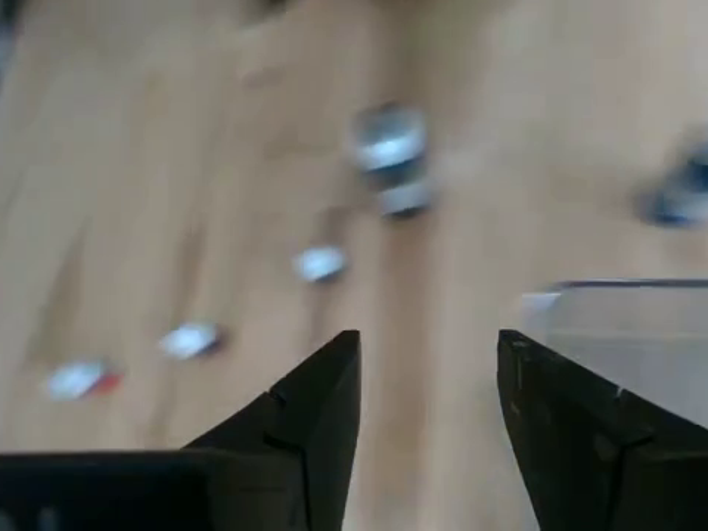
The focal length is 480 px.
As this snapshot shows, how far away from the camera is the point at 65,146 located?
1.337 ft

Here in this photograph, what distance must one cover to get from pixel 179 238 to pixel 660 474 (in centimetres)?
35.6

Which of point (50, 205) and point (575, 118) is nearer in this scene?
point (575, 118)

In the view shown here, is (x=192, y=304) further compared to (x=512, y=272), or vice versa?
(x=192, y=304)

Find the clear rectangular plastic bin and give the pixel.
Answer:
(705, 339)

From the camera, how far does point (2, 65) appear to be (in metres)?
0.444

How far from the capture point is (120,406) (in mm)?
344

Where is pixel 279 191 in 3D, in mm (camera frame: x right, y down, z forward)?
(-54, -54, 356)

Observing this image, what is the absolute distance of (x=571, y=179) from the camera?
12.27 inches

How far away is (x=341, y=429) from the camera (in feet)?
0.267

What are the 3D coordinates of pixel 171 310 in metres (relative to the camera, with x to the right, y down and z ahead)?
(-0.129, 0.032, 0.352)

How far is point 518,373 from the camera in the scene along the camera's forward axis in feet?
0.288

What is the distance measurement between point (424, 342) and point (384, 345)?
2.6cm

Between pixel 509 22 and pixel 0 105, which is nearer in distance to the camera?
pixel 509 22

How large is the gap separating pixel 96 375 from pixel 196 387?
64mm

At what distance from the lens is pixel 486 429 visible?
0.944ft

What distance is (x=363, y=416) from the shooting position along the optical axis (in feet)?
1.003

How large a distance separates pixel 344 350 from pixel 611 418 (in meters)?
0.048
